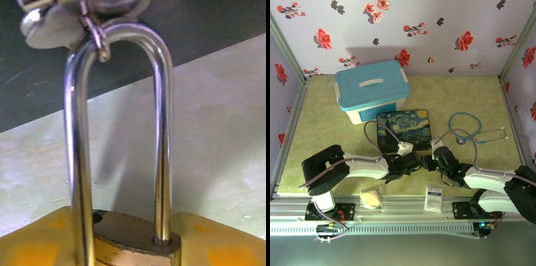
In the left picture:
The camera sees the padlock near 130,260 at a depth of 0.079 m.
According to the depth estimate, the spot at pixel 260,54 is 0.110 m from the camera.
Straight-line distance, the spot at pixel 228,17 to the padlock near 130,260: 0.075 m.
